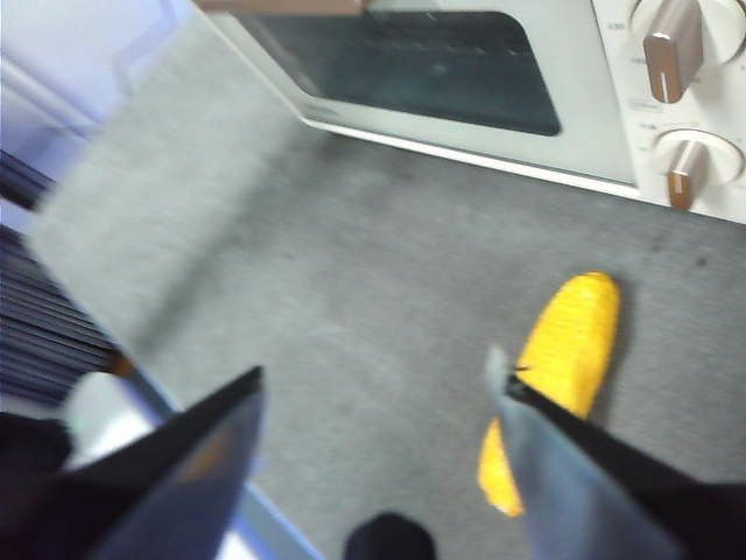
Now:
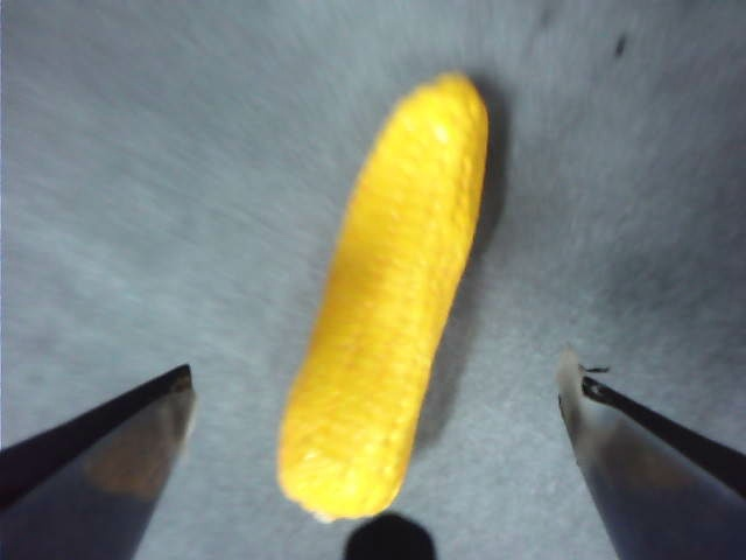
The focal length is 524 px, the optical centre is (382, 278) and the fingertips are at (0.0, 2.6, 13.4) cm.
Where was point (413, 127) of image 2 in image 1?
[571, 291]
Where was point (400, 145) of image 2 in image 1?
[563, 299]
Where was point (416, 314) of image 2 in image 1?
[566, 383]
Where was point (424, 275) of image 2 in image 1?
[572, 363]
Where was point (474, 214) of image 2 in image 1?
[606, 338]
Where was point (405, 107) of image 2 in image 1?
[568, 283]
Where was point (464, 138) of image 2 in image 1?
[600, 297]
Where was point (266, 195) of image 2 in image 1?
[486, 332]
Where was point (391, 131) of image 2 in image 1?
[559, 294]
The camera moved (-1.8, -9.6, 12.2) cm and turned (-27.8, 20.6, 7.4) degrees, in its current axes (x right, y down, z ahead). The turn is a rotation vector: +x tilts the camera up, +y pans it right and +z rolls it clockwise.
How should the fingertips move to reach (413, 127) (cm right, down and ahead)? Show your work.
Same point in image 1: (571, 291)
Lens distortion: small
Without the rotation = (571, 291) rotated by (27.8, -20.6, -7.4) degrees = (365, 9)
Shift in y = 9 − 127 = -118 px
Pixels from centre = 9 − 278 = -269 px
Depth = (focal length × move down − pixels from centre × move ahead) / shift = (524 × (-9.6) − (-269) × 12.2) / (-118) = (-5030.4 − (-3281.8)) / (-118) = -1748.6 / (-118) = 14.8 cm
Right of the camera = (x − centre x) × depth / focal length = (413 − 382) × 14.8 / 524 = 0.9 cm
Down from the camera = (y − centre y) × depth / focal length = (127 − 278) × 14.8 / 524 = -4.3 cm
Offset = (right, down, depth) − fingertips = (0.9, -4.3, 14.8) − (0.0, 2.6, 13.4) = (0.9, -6.9, 1.4) cm
Would closing now pinch that exact spot? no
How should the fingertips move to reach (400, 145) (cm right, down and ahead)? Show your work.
Same point in image 1: (563, 299)
Lens distortion: small
Without the rotation = (563, 299) rotated by (27.8, -20.6, -7.4) degrees = (357, 19)
Shift in y = 19 − 145 = -126 px
Pixels from centre = 19 − 278 = -259 px
Depth = (focal length × move down − pixels from centre × move ahead) / shift = (524 × (-9.6) − (-259) × 12.2) / (-126) = (-5030.4 − (-3159.8)) / (-126) = -1870.6 / (-126) = 14.8 cm
Right of the camera = (x − centre x) × depth / focal length = (400 − 382) × 14.8 / 524 = 0.5 cm
Down from the camera = (y − centre y) × depth / focal length = (145 − 278) × 14.8 / 524 = -3.8 cm
Offset = (right, down, depth) − fingertips = (0.5, -3.8, 14.8) − (0.0, 2.6, 13.4) = (0.5, -6.4, 1.4) cm
Would closing now pinch that exact spot? no
